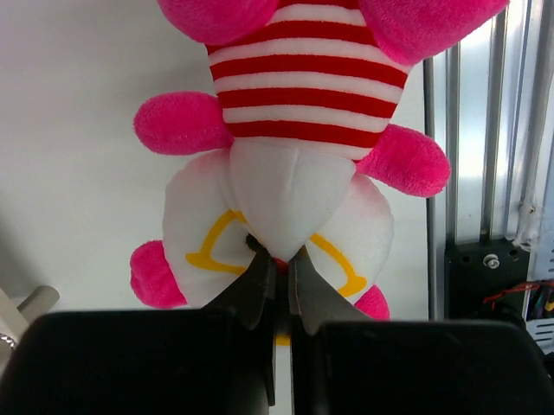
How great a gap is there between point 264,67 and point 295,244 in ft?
0.22

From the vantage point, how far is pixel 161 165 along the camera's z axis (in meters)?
0.28

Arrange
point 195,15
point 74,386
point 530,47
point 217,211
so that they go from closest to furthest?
1. point 74,386
2. point 195,15
3. point 217,211
4. point 530,47

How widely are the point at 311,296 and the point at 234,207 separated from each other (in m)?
0.06

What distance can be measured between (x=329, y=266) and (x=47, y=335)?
115mm

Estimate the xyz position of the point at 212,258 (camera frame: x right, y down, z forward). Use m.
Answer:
(-0.030, 0.022, 0.149)

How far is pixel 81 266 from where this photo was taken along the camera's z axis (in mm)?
336

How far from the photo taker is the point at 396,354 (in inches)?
1.23

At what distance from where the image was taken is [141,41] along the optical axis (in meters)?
0.24

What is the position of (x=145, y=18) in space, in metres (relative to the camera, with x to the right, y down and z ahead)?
(-0.094, -0.132, 0.232)

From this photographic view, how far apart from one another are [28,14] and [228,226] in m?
0.23

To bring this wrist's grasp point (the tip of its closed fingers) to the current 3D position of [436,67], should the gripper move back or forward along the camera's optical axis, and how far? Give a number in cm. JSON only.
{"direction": "forward", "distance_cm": 9.1}

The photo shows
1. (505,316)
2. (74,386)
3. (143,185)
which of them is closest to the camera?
(74,386)

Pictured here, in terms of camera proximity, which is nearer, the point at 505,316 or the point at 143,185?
the point at 143,185

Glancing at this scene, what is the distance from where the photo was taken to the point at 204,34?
121 millimetres

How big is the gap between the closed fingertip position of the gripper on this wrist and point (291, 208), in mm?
33

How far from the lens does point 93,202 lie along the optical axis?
301 mm

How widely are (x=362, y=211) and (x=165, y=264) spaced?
0.320 feet

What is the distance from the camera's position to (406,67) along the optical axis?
0.422 ft

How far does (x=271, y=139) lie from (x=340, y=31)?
4.5 cm

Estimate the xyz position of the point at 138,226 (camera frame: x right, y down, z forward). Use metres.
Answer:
(-0.132, 0.017, 0.311)

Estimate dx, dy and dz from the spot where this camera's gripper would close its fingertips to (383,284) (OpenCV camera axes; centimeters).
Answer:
(9.9, 5.6, 18.3)

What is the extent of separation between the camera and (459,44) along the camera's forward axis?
23.3 cm

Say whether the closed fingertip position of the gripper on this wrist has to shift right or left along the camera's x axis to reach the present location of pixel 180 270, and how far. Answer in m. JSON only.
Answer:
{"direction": "left", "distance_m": 0.048}

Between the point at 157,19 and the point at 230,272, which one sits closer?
the point at 230,272

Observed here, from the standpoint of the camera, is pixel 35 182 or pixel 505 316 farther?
pixel 505 316

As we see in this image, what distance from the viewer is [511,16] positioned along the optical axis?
0.734ft
